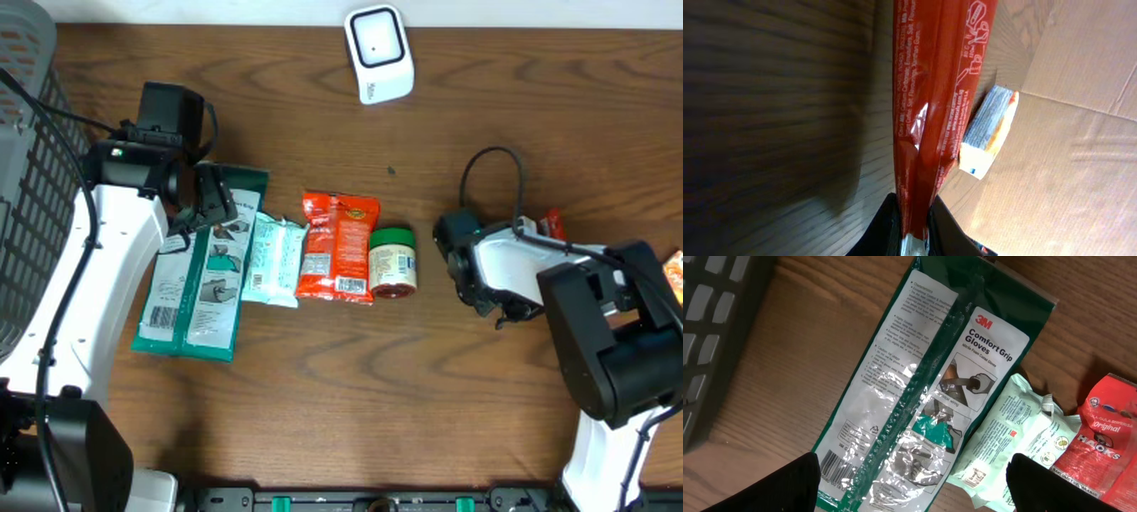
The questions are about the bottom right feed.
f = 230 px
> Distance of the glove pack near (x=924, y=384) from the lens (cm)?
approx. 21.9 centimeters
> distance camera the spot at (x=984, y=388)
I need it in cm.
approx. 21.9 centimeters
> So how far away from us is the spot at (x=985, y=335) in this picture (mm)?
approx. 212 millimeters
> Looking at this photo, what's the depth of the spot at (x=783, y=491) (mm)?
approx. 70 millimeters
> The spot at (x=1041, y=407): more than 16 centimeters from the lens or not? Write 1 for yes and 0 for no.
1
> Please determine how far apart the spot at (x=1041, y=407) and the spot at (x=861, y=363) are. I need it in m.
approx. 0.176 meters
